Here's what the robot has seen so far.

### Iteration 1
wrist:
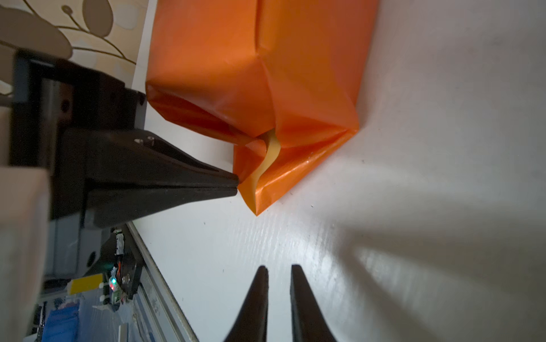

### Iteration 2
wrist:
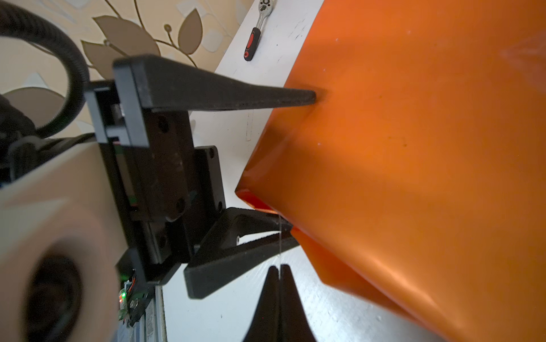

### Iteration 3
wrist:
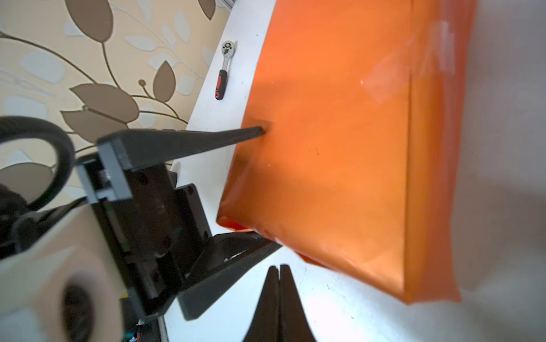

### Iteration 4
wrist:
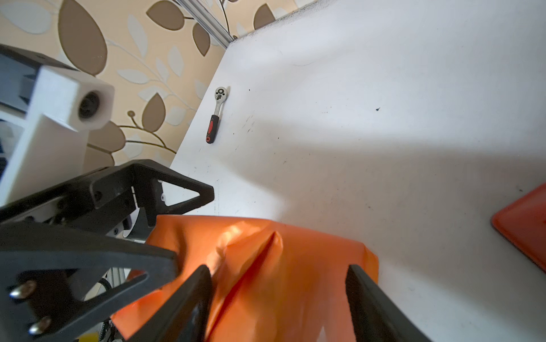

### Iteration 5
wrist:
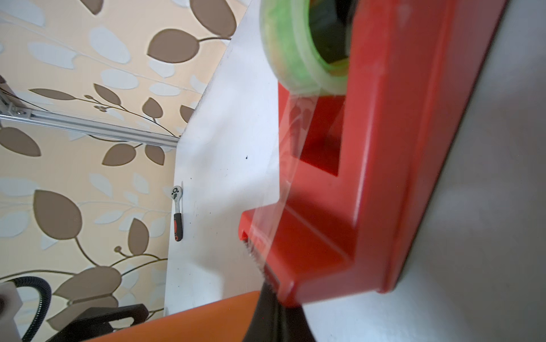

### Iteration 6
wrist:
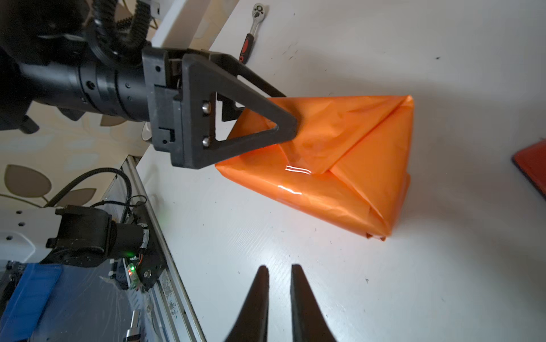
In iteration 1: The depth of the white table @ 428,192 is 4 in.
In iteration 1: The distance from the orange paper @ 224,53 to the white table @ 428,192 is 4 in.
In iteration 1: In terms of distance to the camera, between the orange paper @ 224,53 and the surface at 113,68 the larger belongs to the surface at 113,68.
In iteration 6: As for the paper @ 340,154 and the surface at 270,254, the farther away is the surface at 270,254.
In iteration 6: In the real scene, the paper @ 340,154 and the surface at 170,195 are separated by 17 in, point to point.
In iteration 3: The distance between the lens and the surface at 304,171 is 4 in.
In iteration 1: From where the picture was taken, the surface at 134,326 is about 11 in away.
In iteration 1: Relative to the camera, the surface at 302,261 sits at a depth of 5 in.
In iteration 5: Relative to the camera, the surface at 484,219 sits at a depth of 3 in.
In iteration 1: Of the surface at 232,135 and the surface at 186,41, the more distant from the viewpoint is the surface at 232,135.
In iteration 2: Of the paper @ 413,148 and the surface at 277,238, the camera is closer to the paper @ 413,148.
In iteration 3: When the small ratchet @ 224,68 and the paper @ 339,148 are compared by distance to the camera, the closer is the paper.
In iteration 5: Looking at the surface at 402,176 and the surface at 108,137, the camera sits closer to the surface at 402,176.
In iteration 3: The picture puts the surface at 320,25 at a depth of 5 in.
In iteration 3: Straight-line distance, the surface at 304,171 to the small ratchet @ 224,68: 17 in.
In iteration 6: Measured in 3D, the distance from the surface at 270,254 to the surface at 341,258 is 4 in.
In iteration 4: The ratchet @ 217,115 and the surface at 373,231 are 16 in apart.
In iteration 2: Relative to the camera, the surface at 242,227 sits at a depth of 6 in.
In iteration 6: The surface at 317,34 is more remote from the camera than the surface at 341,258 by 5 in.
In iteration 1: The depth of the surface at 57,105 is 4 in.
